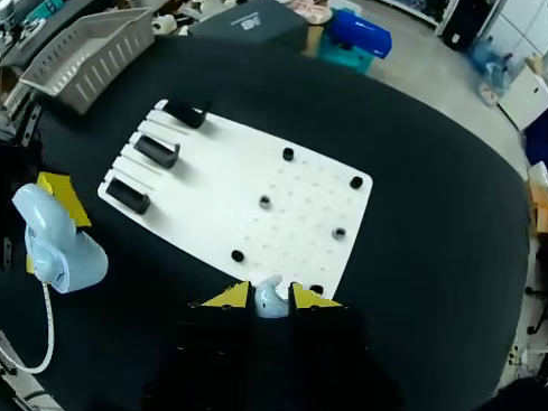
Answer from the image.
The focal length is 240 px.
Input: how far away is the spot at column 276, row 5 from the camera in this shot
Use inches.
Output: 22.2
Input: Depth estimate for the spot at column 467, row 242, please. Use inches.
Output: 9.3
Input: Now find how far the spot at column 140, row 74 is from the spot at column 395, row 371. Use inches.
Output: 22.2
